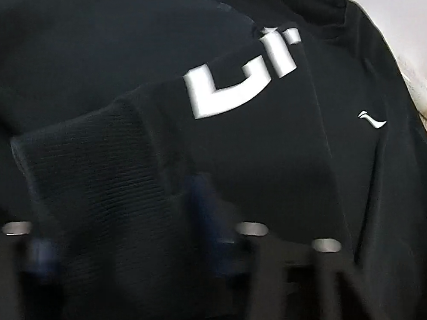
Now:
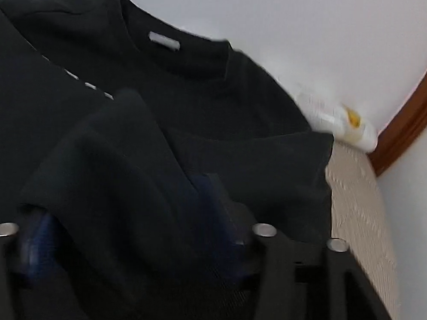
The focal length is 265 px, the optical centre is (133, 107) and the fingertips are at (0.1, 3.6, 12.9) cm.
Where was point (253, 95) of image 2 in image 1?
[363, 50]
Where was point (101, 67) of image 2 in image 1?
out of view
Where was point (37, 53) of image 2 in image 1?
out of view
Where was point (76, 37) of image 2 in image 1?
out of view
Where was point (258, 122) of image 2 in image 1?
[368, 77]
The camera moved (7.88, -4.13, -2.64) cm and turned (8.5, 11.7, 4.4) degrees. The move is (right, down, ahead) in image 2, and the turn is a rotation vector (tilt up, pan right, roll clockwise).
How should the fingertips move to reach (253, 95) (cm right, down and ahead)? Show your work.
In image 1: (363, 50)
Lens distortion: too large to triangulate
Depth by eye ≈ 32.9 cm
Right of the camera ≈ 16.1 cm
Down from the camera ≈ -1.6 cm
Offset = (right, down, depth) − fingertips = (16.1, -1.6, 32.9) − (0.1, 3.6, 12.9) = (16.0, -5.2, 20.0) cm
Between the fingers? no
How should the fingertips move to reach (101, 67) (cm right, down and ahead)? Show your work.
In image 1: out of view, so can't triangulate
Depth by eye ≈ 30.4 cm
Right of the camera = (x − centre x) × depth / focal length = (101 − 133) × 30.4 / 265 = -3.7 cm
Down from the camera = (y − centre y) × depth / focal length = (67 − 107) × 30.4 / 265 = -4.6 cm
Offset = (right, down, depth) − fingertips = (-3.7, -4.6, 30.4) − (0.1, 3.6, 12.9) = (-3.8, -8.2, 17.5) cm
Between the fingers? no
